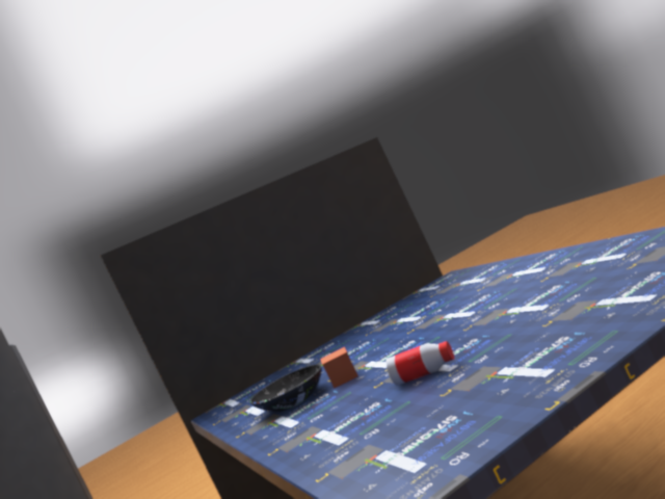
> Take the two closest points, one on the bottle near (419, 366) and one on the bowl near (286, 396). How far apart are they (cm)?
20.0
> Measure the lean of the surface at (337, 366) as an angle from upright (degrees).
0
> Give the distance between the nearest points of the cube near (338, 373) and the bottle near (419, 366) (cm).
15.8
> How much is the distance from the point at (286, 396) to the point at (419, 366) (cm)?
29.0
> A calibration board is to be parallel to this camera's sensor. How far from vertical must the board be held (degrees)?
2
